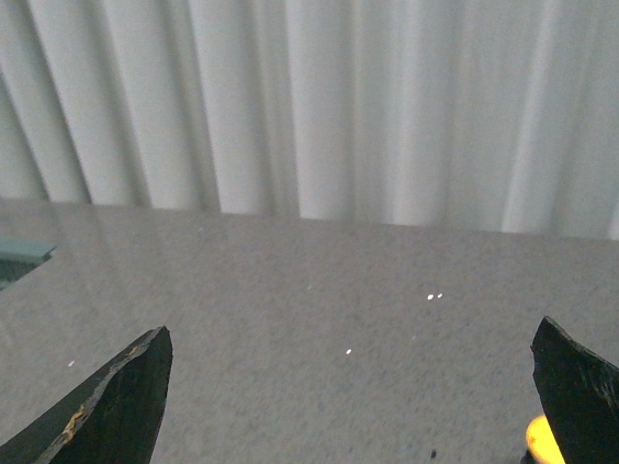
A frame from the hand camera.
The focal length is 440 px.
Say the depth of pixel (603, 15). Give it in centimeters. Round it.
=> 52
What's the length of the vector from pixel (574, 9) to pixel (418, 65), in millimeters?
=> 183
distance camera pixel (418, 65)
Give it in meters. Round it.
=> 0.59
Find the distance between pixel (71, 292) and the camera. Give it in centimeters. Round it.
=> 57
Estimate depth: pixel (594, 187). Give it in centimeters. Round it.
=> 61
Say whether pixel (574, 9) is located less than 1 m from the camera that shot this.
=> Yes
